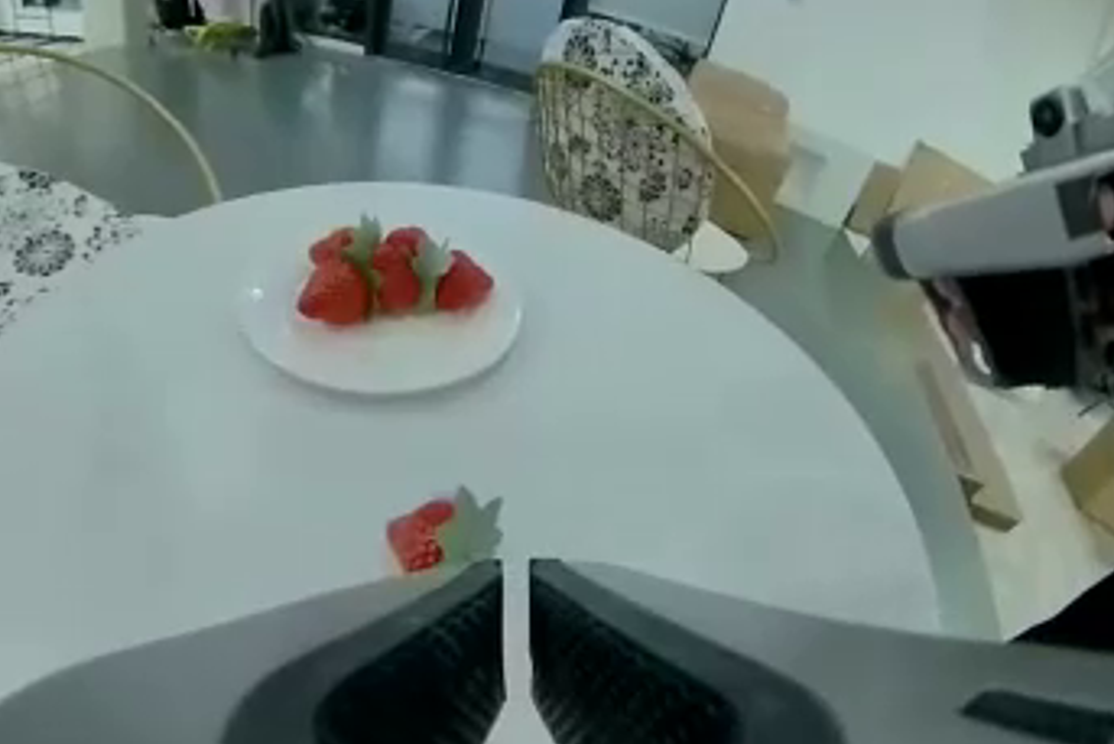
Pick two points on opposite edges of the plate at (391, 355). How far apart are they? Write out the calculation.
Actual size ~ 13.9 cm
Edge pixels: (245, 331), (521, 322)
Size in the image = sqrt((521 - 245)**2 + (331 - 322)**2) = 276 px
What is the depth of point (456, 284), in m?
0.26
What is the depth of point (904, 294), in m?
2.39
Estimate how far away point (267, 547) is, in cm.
14.9
